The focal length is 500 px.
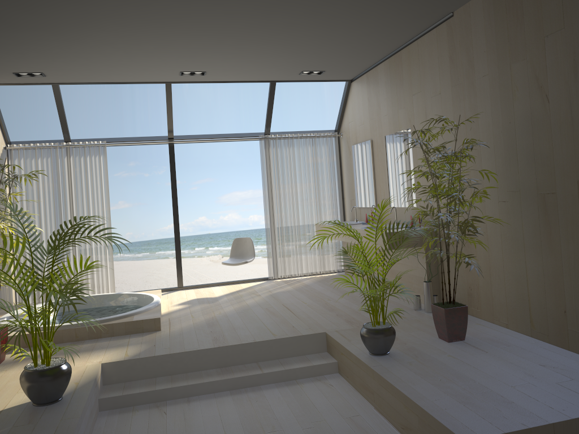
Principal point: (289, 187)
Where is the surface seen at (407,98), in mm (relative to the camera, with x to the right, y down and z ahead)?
(1286, -970, 5458)

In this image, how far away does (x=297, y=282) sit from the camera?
6897mm

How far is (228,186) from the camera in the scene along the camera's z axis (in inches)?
683

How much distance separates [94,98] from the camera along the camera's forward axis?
53.2ft

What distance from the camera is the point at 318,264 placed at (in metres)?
7.36

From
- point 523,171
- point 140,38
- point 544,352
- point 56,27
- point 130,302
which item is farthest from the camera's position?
point 130,302

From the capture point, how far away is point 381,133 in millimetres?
6135

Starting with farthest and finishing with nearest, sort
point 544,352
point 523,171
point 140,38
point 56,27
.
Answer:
point 140,38 > point 56,27 > point 523,171 > point 544,352

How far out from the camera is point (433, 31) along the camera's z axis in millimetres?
4859

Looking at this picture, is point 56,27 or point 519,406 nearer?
point 519,406

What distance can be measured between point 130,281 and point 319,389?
13886mm

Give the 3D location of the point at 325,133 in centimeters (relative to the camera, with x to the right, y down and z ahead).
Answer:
(54, -81, 754)

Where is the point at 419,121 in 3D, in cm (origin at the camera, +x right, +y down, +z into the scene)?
(136, -69, 524)

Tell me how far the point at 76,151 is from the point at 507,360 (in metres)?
5.61

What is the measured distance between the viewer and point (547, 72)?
137 inches

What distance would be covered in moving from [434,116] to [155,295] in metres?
3.67

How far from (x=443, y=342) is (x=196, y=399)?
6.26 ft

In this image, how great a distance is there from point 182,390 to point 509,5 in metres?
3.82

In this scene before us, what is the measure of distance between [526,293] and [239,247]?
3956 millimetres

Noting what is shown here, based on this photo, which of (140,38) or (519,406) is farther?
(140,38)

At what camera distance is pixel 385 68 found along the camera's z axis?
5.92m

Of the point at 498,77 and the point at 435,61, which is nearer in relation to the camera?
the point at 498,77

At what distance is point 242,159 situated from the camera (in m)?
17.4
